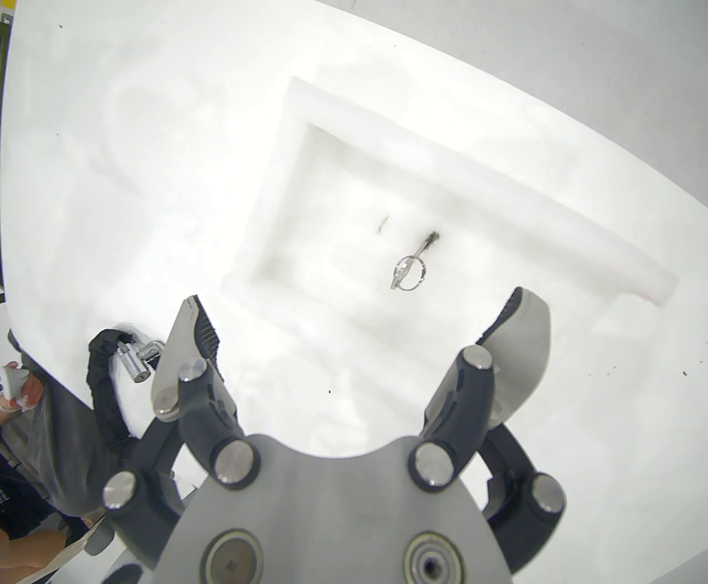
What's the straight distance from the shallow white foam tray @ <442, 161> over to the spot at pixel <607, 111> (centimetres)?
10.8 centimetres.
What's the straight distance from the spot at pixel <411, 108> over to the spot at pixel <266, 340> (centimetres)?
24.1 centimetres.
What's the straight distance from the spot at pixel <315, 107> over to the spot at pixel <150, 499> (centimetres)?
23.1 centimetres.
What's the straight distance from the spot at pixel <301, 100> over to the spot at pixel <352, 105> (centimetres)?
4.0 centimetres.
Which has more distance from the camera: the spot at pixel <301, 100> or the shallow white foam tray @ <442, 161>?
The spot at pixel <301, 100>.
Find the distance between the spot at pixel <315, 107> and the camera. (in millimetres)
195 millimetres.
